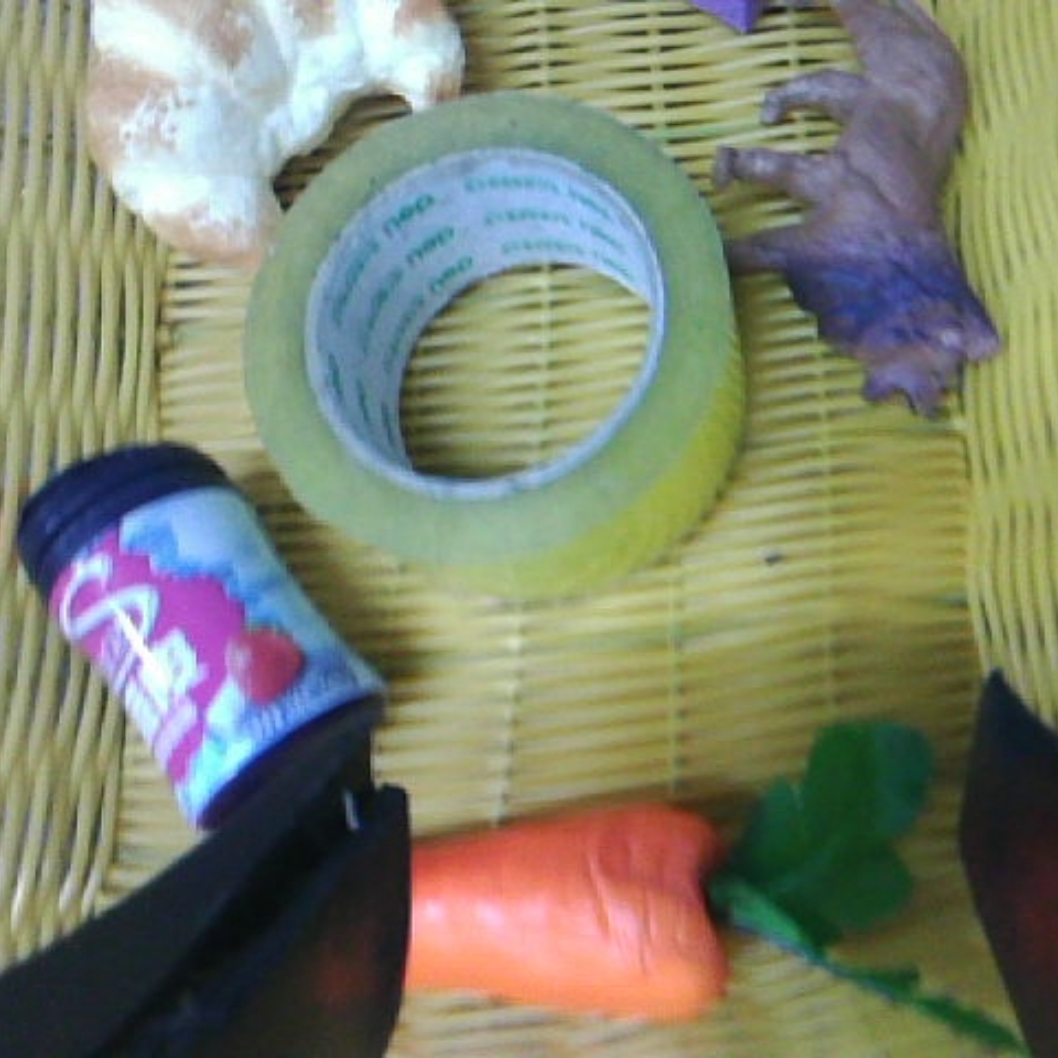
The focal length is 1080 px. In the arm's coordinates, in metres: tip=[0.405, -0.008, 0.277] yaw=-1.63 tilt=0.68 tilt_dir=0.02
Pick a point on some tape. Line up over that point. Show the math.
Tape: at (470, 188)
Where the gripper would land: (720, 830)
Offset right in the picture: about -0.055 m
Offset up in the picture: about 0.149 m
Picture right, in the arm's axes = (cos(yaw), sin(yaw)) = (cos(-1.63), sin(-1.63)) = (-0.059, -0.998)
Picture up, in the arm's axes = (-sin(yaw), cos(yaw)) = (0.998, -0.059)
Move = offset right * picture right + offset up * picture up = -0.055 * (-0.059, -0.998) + 0.149 * (0.998, -0.059) = (0.152, 0.046) m
Target = tip + move = (0.405, -0.008) + (0.152, 0.046) = (0.557, 0.038) m
Length of the move = sqrt(0.152^2 + 0.046^2) = 0.159 m
Already lined up (within 0.02 m)? 0.159 >= 0.02, so no
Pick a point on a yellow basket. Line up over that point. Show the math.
Yellow basket: at (1056, 534)
Where the gripper would land: (720, 830)
Offset right in the picture: about 0.077 m
Offset up in the picture: about 0.063 m
Picture right, in the arm's axes = (cos(yaw), sin(yaw)) = (cos(-1.63), sin(-1.63)) = (-0.059, -0.998)
Picture up, in the arm's axes = (-sin(yaw), cos(yaw)) = (0.998, -0.059)
Move = offset right * picture right + offset up * picture up = 0.077 * (-0.059, -0.998) + 0.063 * (0.998, -0.059) = (0.058, -0.081) m
Target = tip + move = (0.405, -0.008) + (0.058, -0.081) = (0.463, -0.089) m
Length of the move = sqrt(0.058^2 + (-0.081)^2) = 0.100 m
Already lined up (within 0.02 m)? 0.100 >= 0.02, so no
